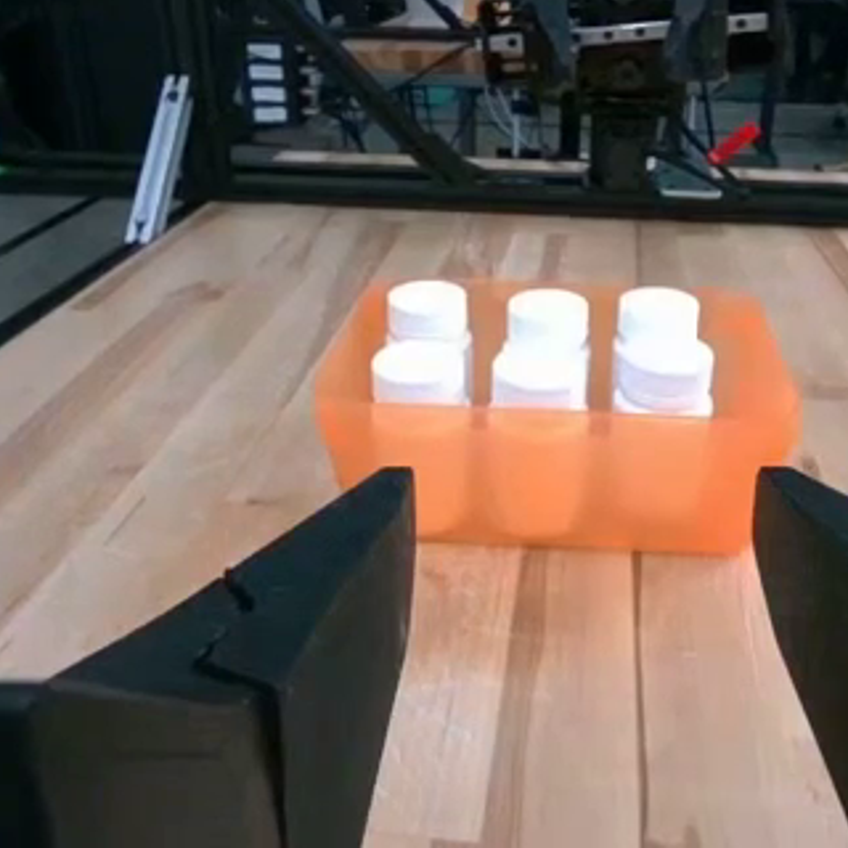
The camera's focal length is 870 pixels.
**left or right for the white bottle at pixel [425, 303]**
left

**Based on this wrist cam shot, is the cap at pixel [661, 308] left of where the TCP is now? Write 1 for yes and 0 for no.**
0

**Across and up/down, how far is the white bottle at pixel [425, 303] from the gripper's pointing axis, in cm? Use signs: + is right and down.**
-5.0, 4.1

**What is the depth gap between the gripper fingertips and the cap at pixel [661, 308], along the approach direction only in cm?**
24.5

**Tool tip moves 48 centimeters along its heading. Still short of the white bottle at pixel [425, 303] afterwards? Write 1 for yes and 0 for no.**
0

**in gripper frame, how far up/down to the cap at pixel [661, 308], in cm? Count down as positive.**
4.6

